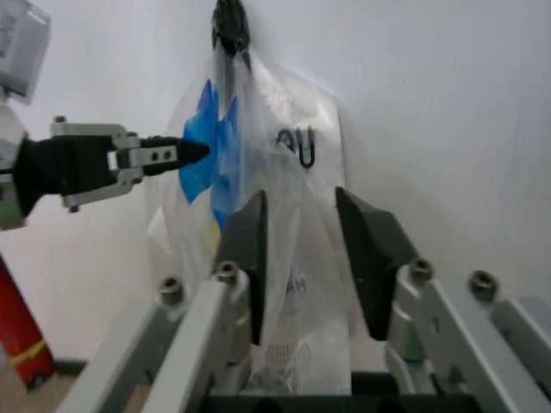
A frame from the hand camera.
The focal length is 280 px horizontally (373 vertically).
**i need the depth for pixel (40, 347)
In mm, please. Digits only.**
866

**I'd like to know the distance between pixel (479, 130) and pixel (492, 147). In mm, please. Digits only.**
28

**What's the distance to pixel (250, 25) from the camera position, in mm? Digits only.**
434

